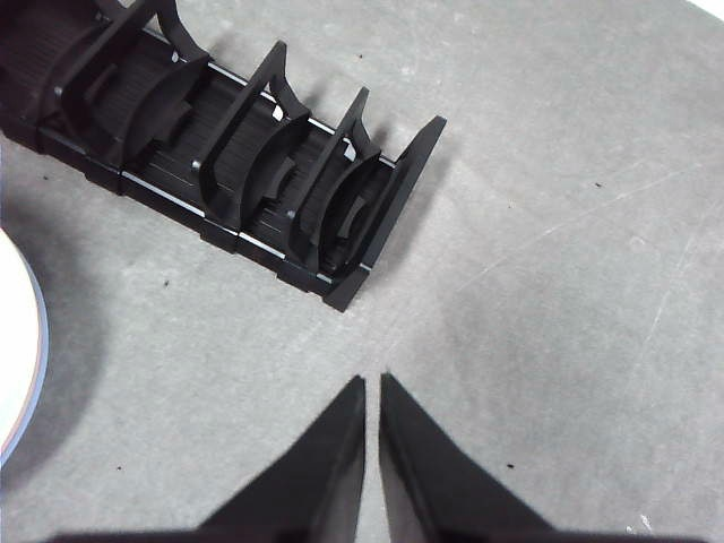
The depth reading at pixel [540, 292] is three hundred fifty millimetres.
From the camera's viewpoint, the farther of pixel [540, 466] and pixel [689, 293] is pixel [689, 293].
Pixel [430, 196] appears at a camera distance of three hundred thirty-nine millimetres.
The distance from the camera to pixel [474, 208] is three hundred forty-seven millimetres.
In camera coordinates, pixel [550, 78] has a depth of three hundred ninety-two millimetres.
